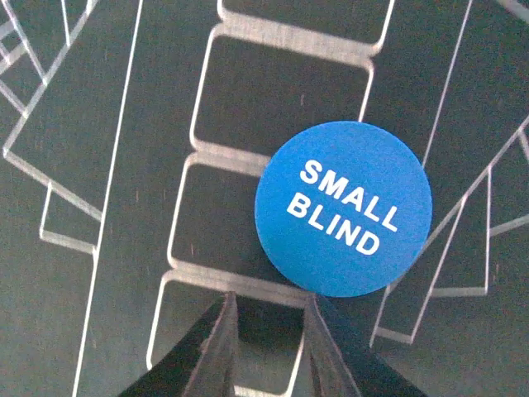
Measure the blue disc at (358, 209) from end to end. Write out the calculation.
True size ≈ 4.6 cm
Opposite edges: (254, 209), (431, 209)
Size in pixels = 431 − 254 = 177 px
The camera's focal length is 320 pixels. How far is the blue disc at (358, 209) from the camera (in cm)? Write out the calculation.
Distance = focal length × true size ÷ size in pixels = 320 × 4.6 ÷ 177 = 8.3 cm
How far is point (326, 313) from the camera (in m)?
0.076
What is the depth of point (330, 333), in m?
0.066
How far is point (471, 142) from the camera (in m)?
0.089
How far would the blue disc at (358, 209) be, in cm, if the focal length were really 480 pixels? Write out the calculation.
Distance = focal length × true size ÷ size in pixels = 480 × 4.6 ÷ 177 = 12.5 cm
